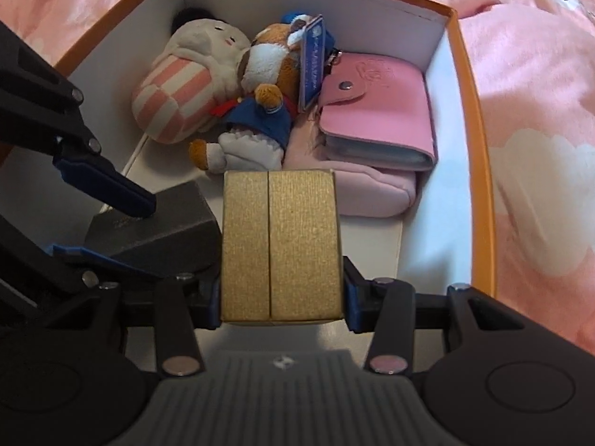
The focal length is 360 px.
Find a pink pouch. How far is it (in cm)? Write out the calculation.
Location: (366, 192)
Endpoints: (290, 138), (404, 210)
Size in pixels = sqrt((404 - 290)**2 + (210 - 138)**2) = 135 px
Actual size ~ 9.1 cm
Depth = focal length * actual size / size in pixels = 360 * 9.1 / 135 = 24.3 cm
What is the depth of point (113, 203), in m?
0.158
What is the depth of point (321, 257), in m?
0.116
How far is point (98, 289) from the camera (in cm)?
8.5
